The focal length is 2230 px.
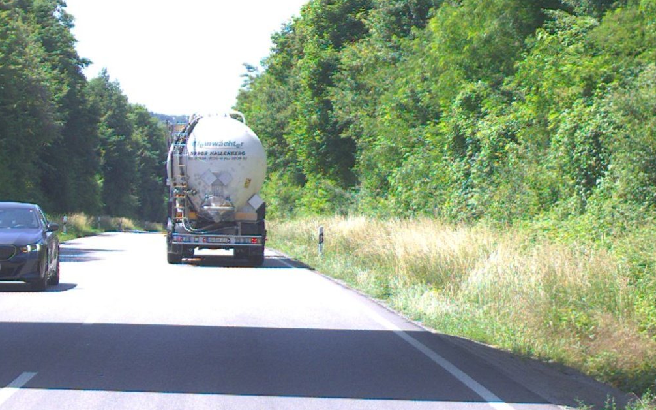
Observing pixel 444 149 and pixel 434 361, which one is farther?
pixel 444 149

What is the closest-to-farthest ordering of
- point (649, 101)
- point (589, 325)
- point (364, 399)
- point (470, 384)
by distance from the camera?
point (364, 399), point (470, 384), point (589, 325), point (649, 101)

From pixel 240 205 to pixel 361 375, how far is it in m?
35.3

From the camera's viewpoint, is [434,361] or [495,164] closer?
[434,361]

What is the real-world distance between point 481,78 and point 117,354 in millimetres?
44774

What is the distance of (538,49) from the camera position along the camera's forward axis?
204ft

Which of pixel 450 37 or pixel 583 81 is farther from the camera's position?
pixel 450 37

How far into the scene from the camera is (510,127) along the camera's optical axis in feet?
199

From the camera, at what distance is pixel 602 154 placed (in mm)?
48129

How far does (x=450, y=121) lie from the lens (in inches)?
2818

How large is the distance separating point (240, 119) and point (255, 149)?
0.84 meters

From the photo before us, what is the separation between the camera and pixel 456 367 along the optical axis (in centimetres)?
2088

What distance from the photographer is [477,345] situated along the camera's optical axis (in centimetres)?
2442

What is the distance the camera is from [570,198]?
51122 mm

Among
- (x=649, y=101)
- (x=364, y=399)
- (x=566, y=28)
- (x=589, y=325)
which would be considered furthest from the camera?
(x=566, y=28)

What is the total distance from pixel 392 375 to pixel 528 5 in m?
43.7

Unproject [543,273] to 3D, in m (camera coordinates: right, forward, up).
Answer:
(3.07, 31.83, -0.96)

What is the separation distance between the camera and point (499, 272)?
31.9 m

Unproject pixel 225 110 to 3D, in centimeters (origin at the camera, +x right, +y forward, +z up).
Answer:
(-257, 5632, 238)

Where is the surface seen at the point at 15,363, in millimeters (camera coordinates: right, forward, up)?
(-2868, 20497, -1448)

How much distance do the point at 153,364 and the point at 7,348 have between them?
257 cm

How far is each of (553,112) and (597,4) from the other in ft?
9.71

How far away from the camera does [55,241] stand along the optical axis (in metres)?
39.4
